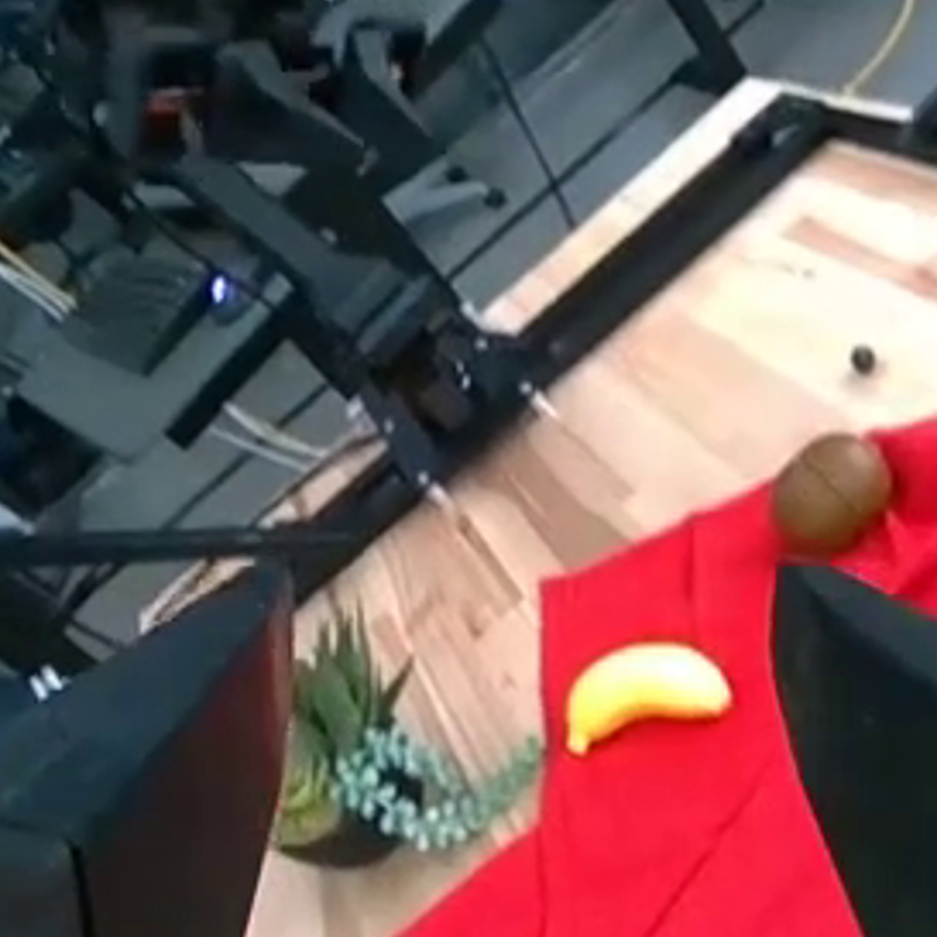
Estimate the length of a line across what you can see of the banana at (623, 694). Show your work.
Real size: about 8.2 cm
Edge pixels: (568, 710), (714, 669)
Apparent size = sqrt((714 - 568)^2 + (710 - 669)^2) = 152 px
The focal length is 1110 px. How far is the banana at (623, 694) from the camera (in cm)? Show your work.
Distance = focal length * real size / apparent size = 1110 * 8.2 / 152 = 59.9 cm
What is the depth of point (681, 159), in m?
0.98
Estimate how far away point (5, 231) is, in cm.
362.8
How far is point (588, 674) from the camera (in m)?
0.60
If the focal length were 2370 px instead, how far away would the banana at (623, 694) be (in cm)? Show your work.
Distance = focal length * real size / apparent size = 2370 * 8.2 / 152 = 127.9 cm
